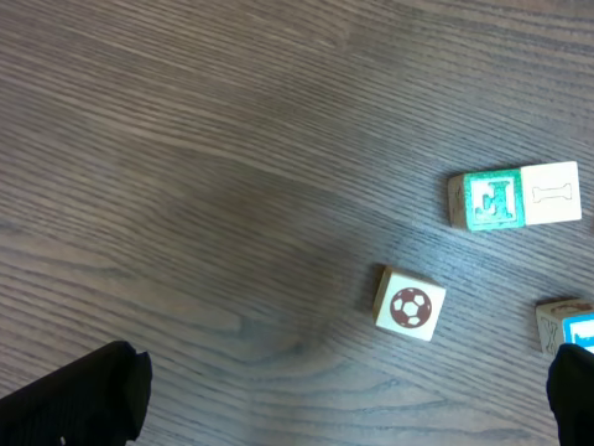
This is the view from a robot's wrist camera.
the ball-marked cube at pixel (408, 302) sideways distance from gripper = 40 millimeters right
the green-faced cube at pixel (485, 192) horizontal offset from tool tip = 80 millimeters right
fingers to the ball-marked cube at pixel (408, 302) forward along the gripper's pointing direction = 100 millimeters
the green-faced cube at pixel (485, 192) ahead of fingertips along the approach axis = 124 millimeters
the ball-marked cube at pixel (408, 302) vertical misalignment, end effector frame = 57 millimeters down
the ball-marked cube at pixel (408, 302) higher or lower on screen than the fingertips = higher
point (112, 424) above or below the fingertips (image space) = below
